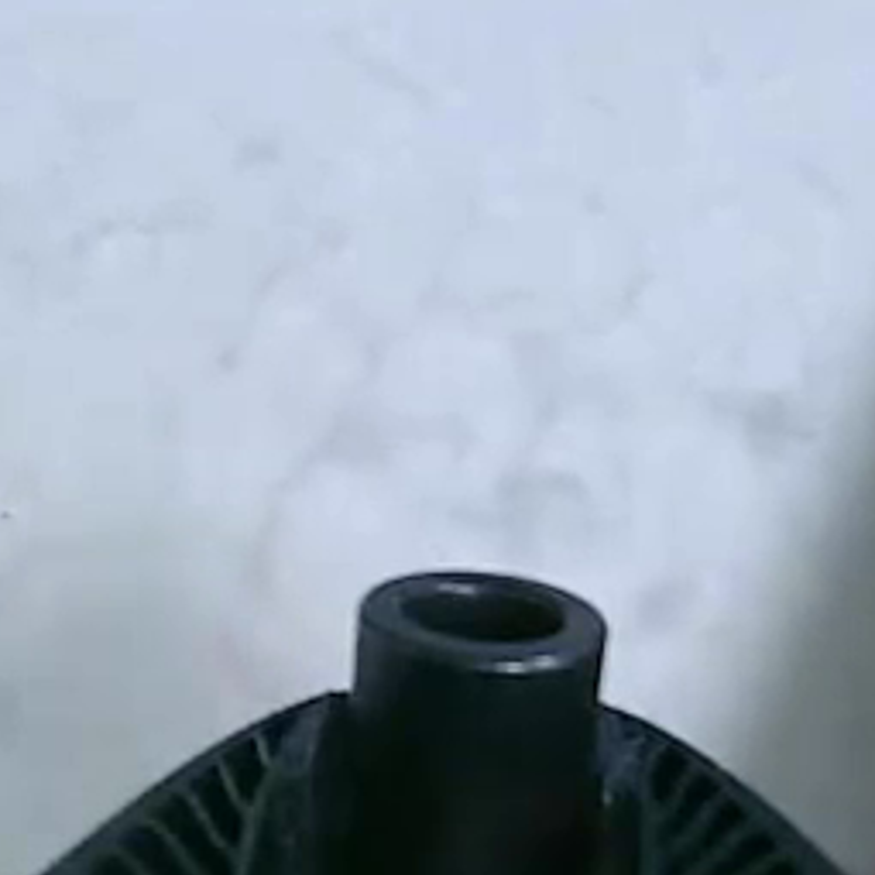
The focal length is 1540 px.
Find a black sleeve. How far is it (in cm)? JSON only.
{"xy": [468, 818], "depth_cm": 12.0}
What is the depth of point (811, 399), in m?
0.237
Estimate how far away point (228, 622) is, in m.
0.197
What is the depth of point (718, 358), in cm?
23.8
